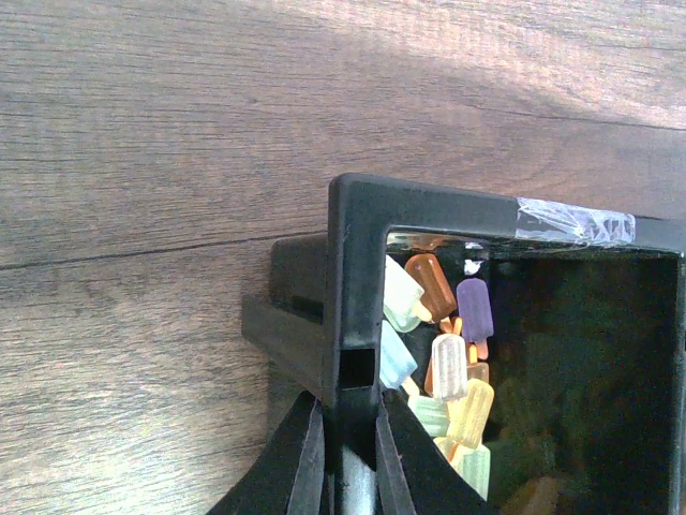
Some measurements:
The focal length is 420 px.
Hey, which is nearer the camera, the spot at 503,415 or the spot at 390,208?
the spot at 390,208
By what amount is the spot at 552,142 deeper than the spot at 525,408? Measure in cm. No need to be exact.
4 cm
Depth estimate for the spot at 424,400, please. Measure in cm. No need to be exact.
17 cm
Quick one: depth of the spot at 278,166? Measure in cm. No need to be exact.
15 cm
